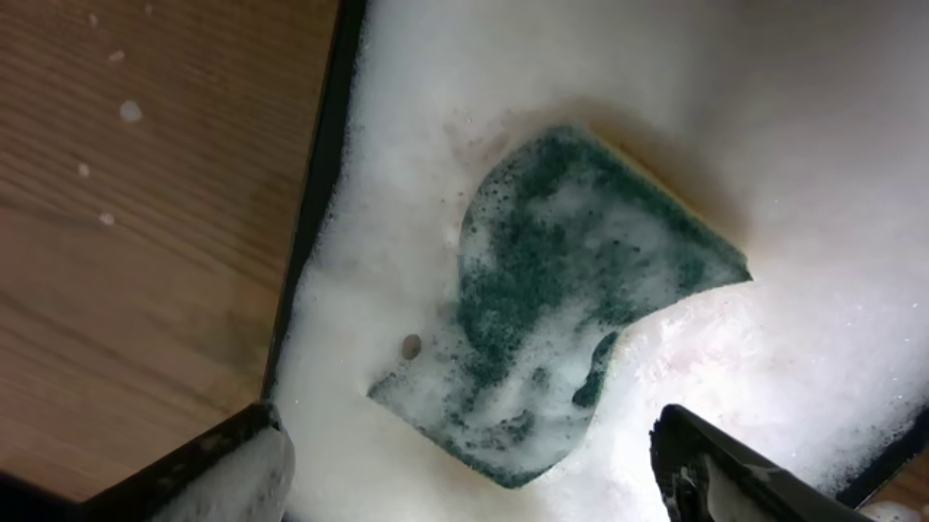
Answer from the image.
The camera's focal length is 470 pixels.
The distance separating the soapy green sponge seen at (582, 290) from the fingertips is 79 millimeters.
